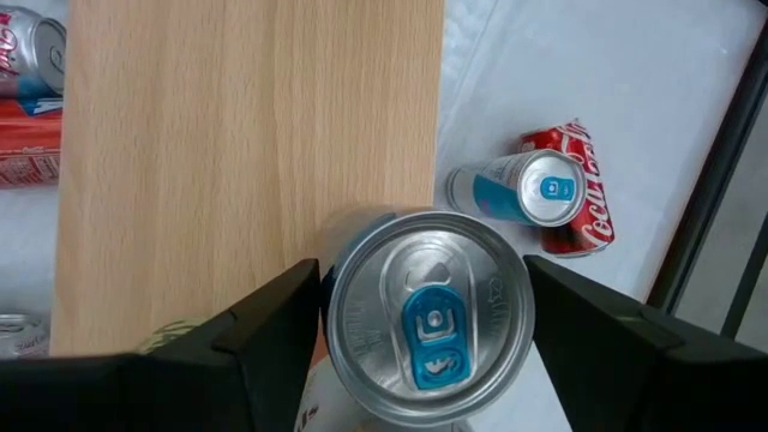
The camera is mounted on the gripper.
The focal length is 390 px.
Q: Suppose a robot must pull the red can @ (x=30, y=118), not push it, so it ends up further off-centre in the image. Which side of the red can @ (x=30, y=118) should the gripper hold, left or right?
A) right B) left
A: B) left
Q: Pushing a blind up over this picture from the bottom, which disappears first: the red can @ (x=30, y=118) or the Diet Coke can @ (x=33, y=35)?
A) the Diet Coke can B) the red can
A: B) the red can
